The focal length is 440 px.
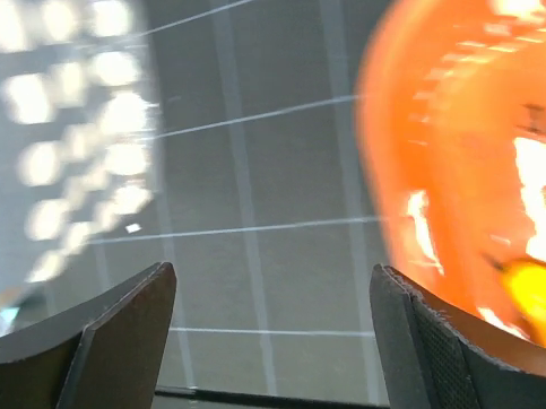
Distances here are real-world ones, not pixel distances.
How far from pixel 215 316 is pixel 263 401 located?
104 mm

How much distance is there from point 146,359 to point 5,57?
1.964 feet

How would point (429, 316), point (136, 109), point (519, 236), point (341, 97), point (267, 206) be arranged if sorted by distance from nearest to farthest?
point (429, 316)
point (519, 236)
point (341, 97)
point (267, 206)
point (136, 109)

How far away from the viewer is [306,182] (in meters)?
0.419

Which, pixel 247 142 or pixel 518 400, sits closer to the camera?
pixel 518 400

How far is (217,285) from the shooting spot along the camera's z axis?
0.475 metres

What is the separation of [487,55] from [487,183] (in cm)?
9.4

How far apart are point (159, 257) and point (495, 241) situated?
346 millimetres

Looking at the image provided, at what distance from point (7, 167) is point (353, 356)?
510 millimetres

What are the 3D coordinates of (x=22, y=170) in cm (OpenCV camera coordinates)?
(-33.1, -4.5, 58.7)

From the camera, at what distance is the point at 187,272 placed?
49.0 cm

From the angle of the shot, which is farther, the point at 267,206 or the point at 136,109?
the point at 136,109

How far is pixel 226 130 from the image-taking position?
1.474 feet

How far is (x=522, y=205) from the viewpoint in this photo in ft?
1.067

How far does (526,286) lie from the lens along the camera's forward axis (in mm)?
315

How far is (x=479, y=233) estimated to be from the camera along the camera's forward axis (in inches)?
13.36

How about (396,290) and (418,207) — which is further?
(418,207)

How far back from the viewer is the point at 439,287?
1.168 ft

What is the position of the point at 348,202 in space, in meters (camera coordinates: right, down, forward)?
(0.069, -0.001, 0.404)

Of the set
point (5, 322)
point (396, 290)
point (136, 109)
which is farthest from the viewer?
point (5, 322)

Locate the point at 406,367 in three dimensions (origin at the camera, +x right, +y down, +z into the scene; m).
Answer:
(0.034, 0.041, 0.109)

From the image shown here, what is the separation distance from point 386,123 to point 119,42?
1.033 ft

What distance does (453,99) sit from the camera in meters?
0.338
